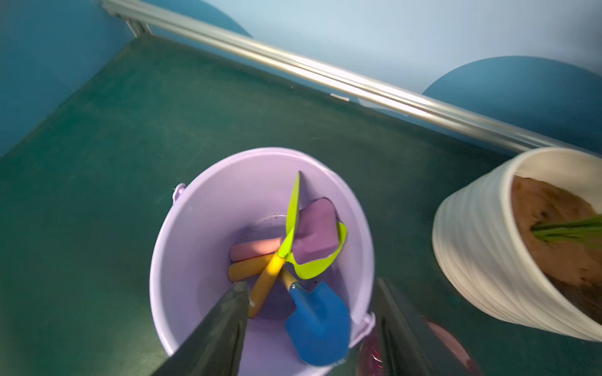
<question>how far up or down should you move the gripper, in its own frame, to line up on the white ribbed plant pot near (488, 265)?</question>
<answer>In the end effector's frame, the vertical correction needed to align with the white ribbed plant pot near (488, 265) is 122 millimetres down.</answer>
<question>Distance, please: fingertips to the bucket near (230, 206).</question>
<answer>The fingertips are 216 millimetres from the bucket near (230, 206).</answer>
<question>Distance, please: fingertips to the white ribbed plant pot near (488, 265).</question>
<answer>The fingertips are 289 millimetres from the white ribbed plant pot near (488, 265).</answer>
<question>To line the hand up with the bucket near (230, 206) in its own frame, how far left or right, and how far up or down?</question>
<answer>To center the bucket near (230, 206) on the tool axis, the gripper moves 99 millimetres left and 75 millimetres down.</answer>
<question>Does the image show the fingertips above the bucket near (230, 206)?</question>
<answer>No.</answer>
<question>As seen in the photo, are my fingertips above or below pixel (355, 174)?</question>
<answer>The fingertips appear below pixel (355, 174) in the photo.</answer>
